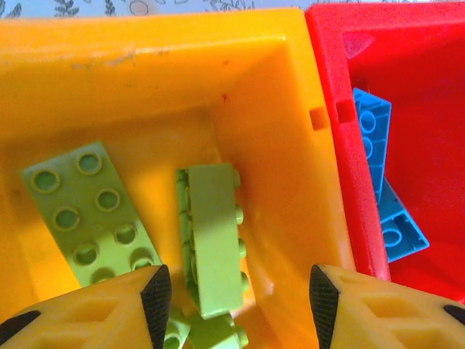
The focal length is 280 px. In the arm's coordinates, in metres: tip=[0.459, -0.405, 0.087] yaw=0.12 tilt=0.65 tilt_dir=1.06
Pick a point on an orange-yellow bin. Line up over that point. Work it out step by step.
Orange-yellow bin: at (276, 88)
Where the gripper would land: (213, 260)
Gap right in the picture ≈ 0.011 m
Gap up in the picture ≈ 0.063 m
Picture right, in the arm's axes = (cos(yaw), sin(yaw)) = (cos(0.12), sin(0.12)) = (0.993, 0.120)
Picture up, in the arm's axes = (-sin(yaw), cos(yaw)) = (-0.120, 0.993)
Move = gap right * picture right + gap up * picture up = 0.011 * (0.993, 0.120) + 0.063 * (-0.120, 0.993) = (0.003, 0.064) m
Target = tip + move = (0.459, -0.405) + (0.003, 0.064) = (0.462, -0.341) m
Distance to move = sqrt(0.003^2 + 0.064^2) = 0.064 m
Already lined up (within 0.02 m)? 0.064 >= 0.02, so no
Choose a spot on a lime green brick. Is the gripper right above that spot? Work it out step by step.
Lime green brick: at (214, 233)
Where the gripper would land: (213, 260)
Gap right in the picture ≈ 0.000 m
Gap up in the picture ≈ 0.011 m
Picture right, in the arm's axes = (cos(yaw), sin(yaw)) = (cos(0.12), sin(0.12)) = (0.993, 0.120)
Picture up, in the arm's axes = (-sin(yaw), cos(yaw)) = (-0.120, 0.993)
Move = gap right * picture right + gap up * picture up = 0.000 * (0.993, 0.120) + 0.011 * (-0.120, 0.993) = (-0.001, 0.011) m
Target = tip + move = (0.459, -0.405) + (-0.001, 0.011) = (0.458, -0.394) m
Distance to move = sqrt((-0.001)^2 + 0.011^2) = 0.011 m
Lined up (within 0.02 m)? 0.011 < 0.02, so yes
